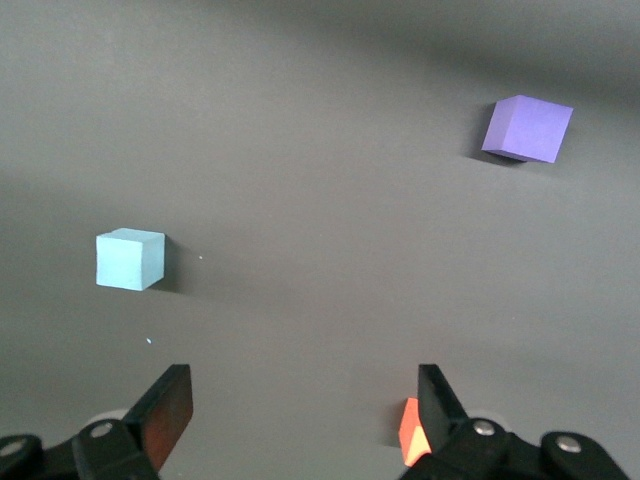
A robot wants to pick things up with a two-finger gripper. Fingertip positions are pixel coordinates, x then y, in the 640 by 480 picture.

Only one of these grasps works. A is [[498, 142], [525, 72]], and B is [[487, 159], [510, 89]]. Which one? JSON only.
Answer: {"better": "B", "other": "finger_hits_object"}

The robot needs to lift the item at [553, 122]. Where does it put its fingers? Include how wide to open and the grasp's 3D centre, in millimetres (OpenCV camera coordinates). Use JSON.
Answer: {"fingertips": [[503, 165], [542, 94]], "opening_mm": 87, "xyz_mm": [232, -128, 446]}

